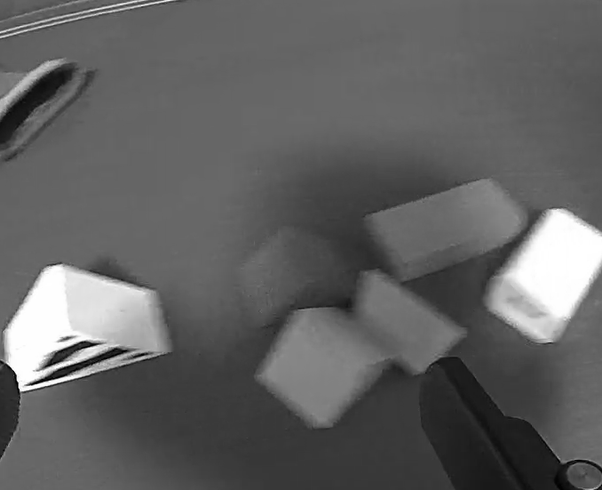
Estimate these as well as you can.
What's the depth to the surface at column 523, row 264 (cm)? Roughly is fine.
approx. 18 cm
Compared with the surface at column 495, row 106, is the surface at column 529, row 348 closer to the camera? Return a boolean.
true
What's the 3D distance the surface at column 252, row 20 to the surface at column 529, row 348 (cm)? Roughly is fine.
approx. 29 cm
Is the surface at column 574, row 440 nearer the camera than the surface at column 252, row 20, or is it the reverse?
the surface at column 574, row 440
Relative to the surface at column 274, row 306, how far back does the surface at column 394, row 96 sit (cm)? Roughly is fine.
approx. 10 cm
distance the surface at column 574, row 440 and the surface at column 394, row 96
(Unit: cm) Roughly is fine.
approx. 20 cm
